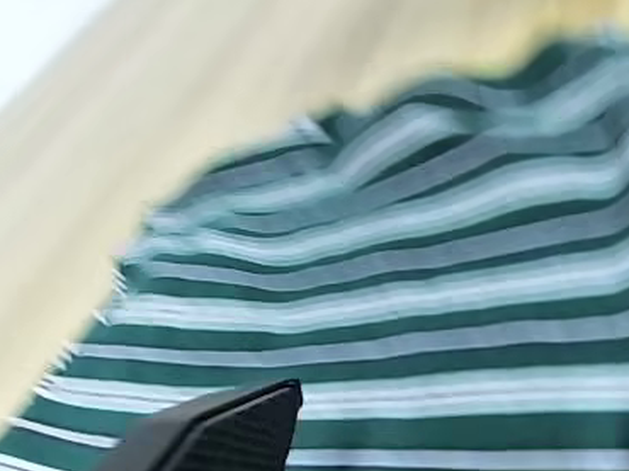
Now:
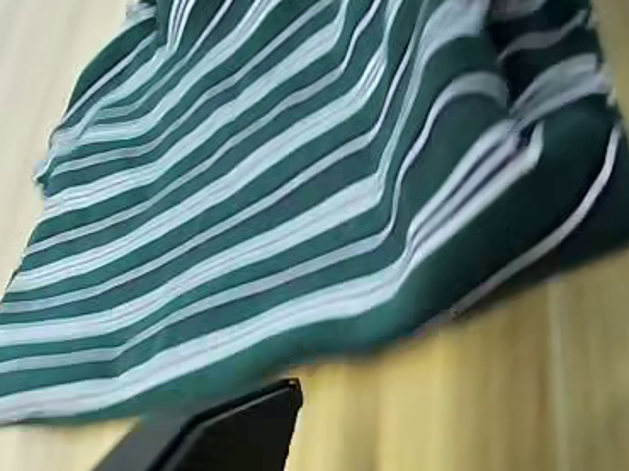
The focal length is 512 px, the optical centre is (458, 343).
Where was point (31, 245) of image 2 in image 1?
[79, 354]
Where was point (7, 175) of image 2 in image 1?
[70, 234]
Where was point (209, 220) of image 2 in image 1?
[345, 437]
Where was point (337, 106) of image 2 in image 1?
[574, 369]
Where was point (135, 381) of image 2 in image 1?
out of view
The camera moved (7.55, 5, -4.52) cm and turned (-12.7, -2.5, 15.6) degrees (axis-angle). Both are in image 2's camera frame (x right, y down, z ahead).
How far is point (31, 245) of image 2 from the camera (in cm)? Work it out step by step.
Same point in image 1: (79, 354)
Lens distortion: small
Corrected for the turn = (79, 354) rotated by (12.7, 2.5, -15.6) degrees = (114, 339)
Shift in y = 339 - 245 = 94 px
Pixels from centre = 339 - 343 = -4 px
Depth = (focal length * move down - pixels from centre * move ahead) / shift = (512 * 5 - (-4) * (-4.52)) / 94 = (2560 - 18.08) / 94 = 2541.92 / 94 = 27.0 cm
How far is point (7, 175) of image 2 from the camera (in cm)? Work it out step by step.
Same point in image 1: (70, 234)
Lens distortion: small
Corrected for the turn = (70, 234) rotated by (12.7, 2.5, -15.6) degrees = (55, 226)
Shift in y = 226 - 175 = 51 px
Pixels from centre = 226 - 343 = -117 px
Depth = (focal length * move down - pixels from centre * move ahead) / shift = (512 * 5 - (-117) * (-4.52)) / 51 = (2560 - 528.84) / 51 = 2031.16 / 51 = 39.8 cm
